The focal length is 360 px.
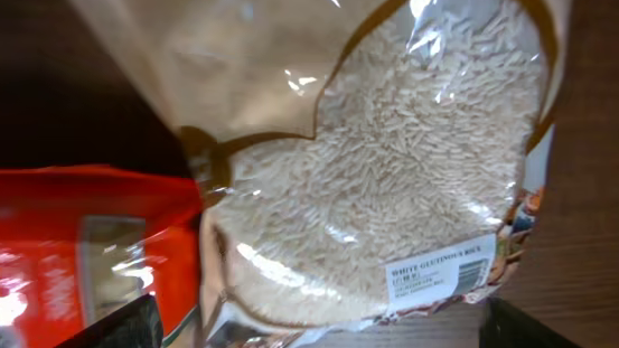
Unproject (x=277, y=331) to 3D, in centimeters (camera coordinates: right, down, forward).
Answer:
(-1.3, 6.3, 14.4)

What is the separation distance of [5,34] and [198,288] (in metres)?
0.10

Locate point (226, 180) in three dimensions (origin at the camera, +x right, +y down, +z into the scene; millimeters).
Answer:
(-24, 2, 106)

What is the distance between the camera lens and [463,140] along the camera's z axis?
12.8 cm

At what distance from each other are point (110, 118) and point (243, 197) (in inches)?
2.29

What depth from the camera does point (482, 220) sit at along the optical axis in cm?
14.3

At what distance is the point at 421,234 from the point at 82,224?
0.11 m

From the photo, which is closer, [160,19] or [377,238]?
[160,19]

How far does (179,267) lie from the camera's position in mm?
124

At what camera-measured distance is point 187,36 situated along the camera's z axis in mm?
107

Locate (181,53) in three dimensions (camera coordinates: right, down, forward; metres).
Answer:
(-0.036, -0.034, 0.105)

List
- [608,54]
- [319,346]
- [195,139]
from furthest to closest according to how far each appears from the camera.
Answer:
[319,346] > [608,54] > [195,139]

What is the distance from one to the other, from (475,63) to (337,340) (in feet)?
0.50

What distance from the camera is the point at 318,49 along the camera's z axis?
109 mm

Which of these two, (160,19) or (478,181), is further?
(478,181)

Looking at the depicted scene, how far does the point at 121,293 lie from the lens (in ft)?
0.38

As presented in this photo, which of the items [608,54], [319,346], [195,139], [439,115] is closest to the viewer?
[195,139]

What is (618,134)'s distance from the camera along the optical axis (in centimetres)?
16.8

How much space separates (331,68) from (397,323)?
0.484ft

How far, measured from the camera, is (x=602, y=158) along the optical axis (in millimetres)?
172

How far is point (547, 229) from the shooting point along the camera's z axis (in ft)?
0.61

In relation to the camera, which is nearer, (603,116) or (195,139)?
(195,139)

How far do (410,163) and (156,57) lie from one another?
0.287 feet
